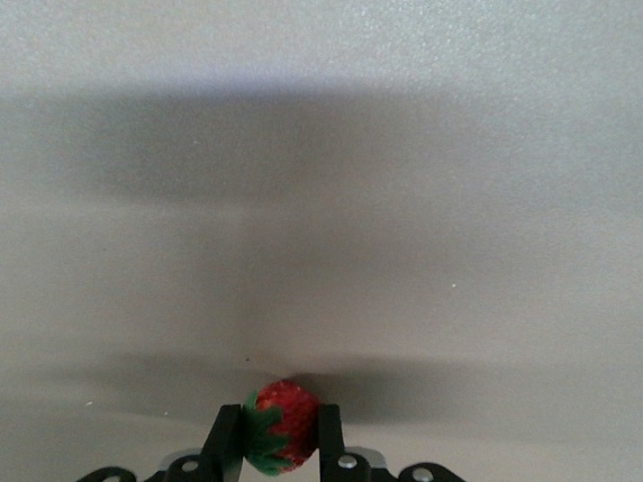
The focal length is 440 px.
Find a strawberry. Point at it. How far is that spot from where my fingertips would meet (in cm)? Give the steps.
Where the fingertips would meet: pixel (279, 429), depth ≈ 16.4 cm
Strawberry: pixel (279, 412), depth ≈ 14.8 cm
Ahead = object depth - fingertip depth = 14.8 - 16.4 = -1.6 cm
Right of the fingertips ≈ 0.1 cm
Down from the fingertips ≈ -1.2 cm
Straight-line distance = sqrt(ahead^2 + right^2 + down^2) = sqrt((-1.6)^2 + 0.1^2 + (-1.2)^2) = 2.0 cm
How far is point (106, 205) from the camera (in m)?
0.140
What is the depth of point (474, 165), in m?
0.124
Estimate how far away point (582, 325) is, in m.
0.142
